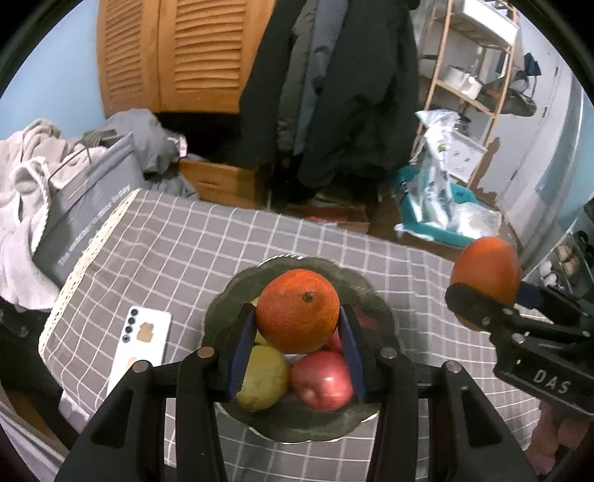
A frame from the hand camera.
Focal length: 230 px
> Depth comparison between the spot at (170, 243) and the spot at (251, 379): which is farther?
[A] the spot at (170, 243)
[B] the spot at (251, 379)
[A]
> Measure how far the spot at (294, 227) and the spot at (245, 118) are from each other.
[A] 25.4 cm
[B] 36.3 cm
[B]
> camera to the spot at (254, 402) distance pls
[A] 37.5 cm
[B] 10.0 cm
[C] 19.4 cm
[C]
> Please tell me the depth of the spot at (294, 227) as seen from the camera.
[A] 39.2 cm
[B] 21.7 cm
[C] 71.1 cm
[A]
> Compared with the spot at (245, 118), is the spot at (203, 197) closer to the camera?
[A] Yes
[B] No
[B]
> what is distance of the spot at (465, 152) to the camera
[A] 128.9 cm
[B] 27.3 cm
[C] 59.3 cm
[C]
